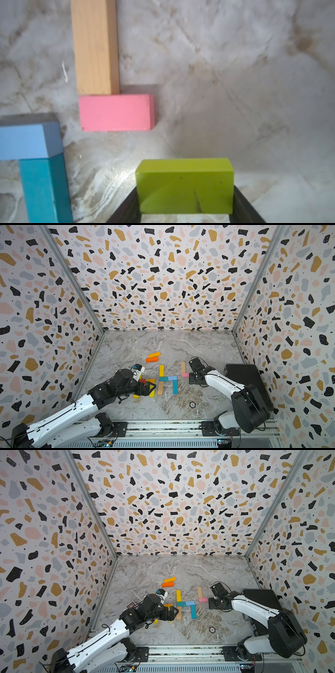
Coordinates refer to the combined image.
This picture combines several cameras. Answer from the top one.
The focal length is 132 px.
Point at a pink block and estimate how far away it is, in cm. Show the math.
Pixel: (116, 111)
Endpoints: (116, 94), (117, 130)
Size in pixels = √((117 - 116)² + (130 - 94)²) = 36 px
Real size ≈ 2.8 cm
Depth = focal length · real size / size in pixels = 132 · 2.8 / 36 = 10.3 cm
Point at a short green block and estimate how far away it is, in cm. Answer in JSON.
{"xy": [183, 175], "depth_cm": 8.0}
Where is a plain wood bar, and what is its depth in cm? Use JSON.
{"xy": [94, 47], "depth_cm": 10.7}
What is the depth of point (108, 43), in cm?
10.6
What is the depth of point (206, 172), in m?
0.079
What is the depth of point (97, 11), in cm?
10.4
